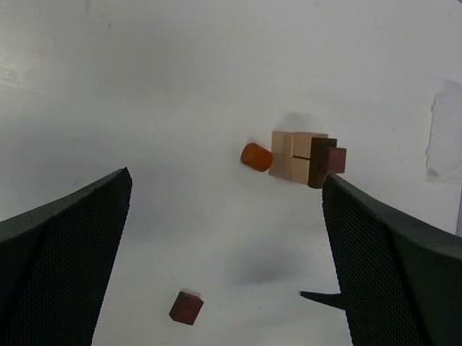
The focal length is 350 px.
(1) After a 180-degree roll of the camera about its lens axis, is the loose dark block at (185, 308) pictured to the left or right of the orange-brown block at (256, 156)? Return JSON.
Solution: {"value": "right"}
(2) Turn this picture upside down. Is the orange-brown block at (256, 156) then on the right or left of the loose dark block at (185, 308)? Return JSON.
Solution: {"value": "left"}
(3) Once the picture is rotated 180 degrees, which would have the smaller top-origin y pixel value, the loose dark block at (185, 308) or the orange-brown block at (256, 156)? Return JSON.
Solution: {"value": "the loose dark block"}
